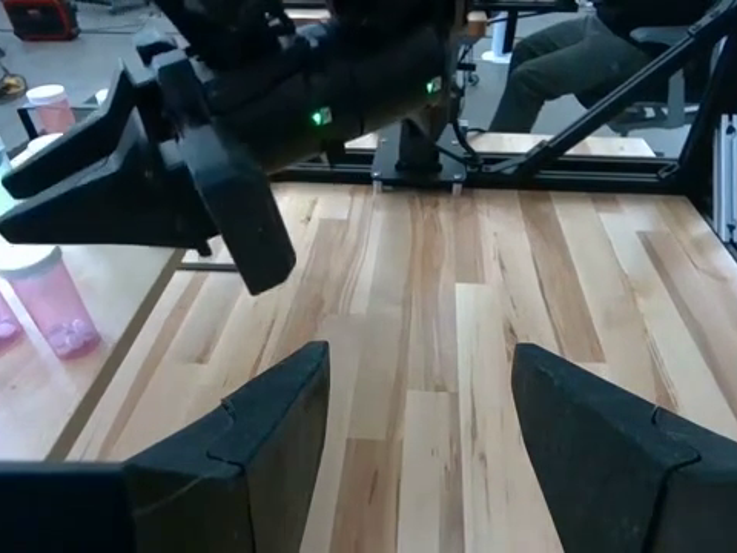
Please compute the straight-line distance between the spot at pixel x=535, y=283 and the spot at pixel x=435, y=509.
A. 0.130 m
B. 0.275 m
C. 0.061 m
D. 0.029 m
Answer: B
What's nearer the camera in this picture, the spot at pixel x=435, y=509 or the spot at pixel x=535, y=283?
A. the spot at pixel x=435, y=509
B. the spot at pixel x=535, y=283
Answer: A
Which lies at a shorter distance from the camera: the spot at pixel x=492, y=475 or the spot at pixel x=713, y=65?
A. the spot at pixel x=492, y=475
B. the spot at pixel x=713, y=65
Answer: A
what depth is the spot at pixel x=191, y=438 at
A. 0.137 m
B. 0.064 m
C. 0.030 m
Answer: B
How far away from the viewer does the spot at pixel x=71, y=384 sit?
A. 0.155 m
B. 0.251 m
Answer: B
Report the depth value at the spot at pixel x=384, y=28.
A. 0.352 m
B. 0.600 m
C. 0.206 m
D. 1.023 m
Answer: C
